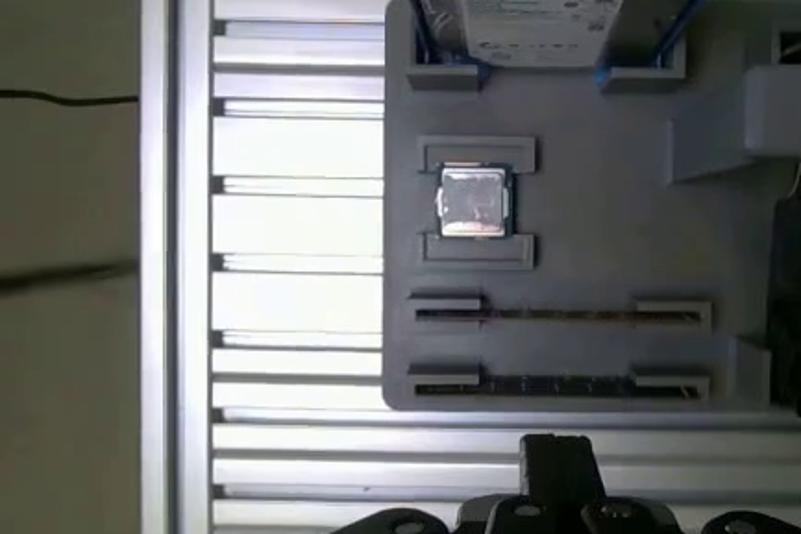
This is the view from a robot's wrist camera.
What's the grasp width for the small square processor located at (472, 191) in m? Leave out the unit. 0.035
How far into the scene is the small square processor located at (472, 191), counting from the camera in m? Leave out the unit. 0.351
